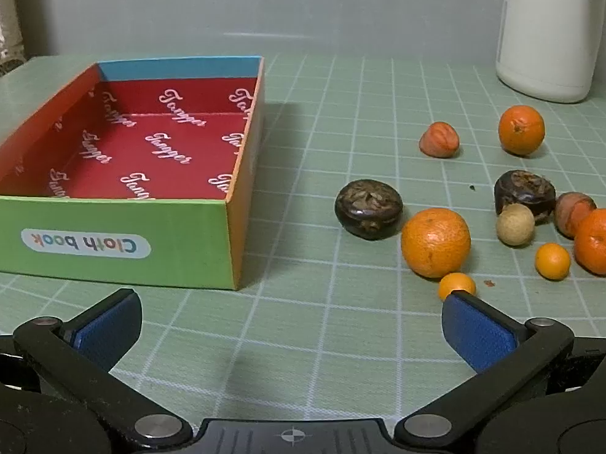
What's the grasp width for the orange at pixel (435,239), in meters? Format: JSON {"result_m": 0.039}
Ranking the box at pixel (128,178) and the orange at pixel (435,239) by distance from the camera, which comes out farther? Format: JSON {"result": "box"}
